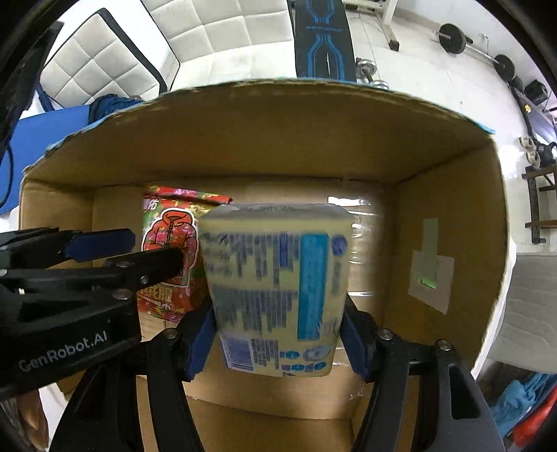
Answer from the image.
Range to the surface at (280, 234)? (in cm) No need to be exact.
Roughly 7 cm.

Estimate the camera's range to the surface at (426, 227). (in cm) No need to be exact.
Roughly 10 cm.

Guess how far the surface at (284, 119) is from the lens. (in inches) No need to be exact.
Roughly 3 in.

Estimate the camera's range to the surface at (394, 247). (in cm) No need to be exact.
Roughly 14 cm.

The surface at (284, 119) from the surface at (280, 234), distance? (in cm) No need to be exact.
Roughly 4 cm.

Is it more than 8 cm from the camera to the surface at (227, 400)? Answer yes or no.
Yes.

